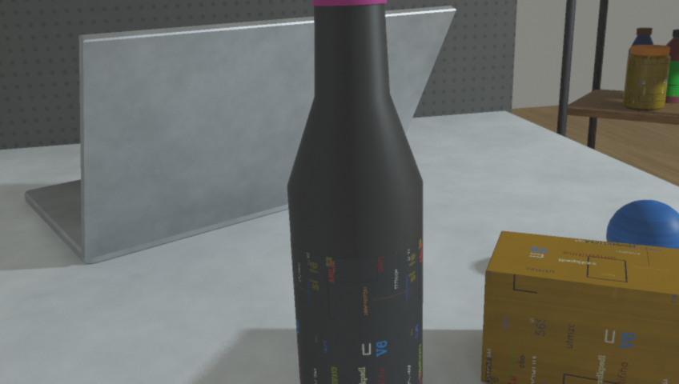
Operator: Can you tell how far the laptop seen at (x=203, y=126) is from the camera?
Robot: 0.509 metres
Operator: i need the depth for point (x=574, y=378)
Robot: 0.343 metres
Operator: Which has the larger distance to the camera, point (x=329, y=286) or point (x=647, y=226)?
Robot: Point (x=647, y=226)
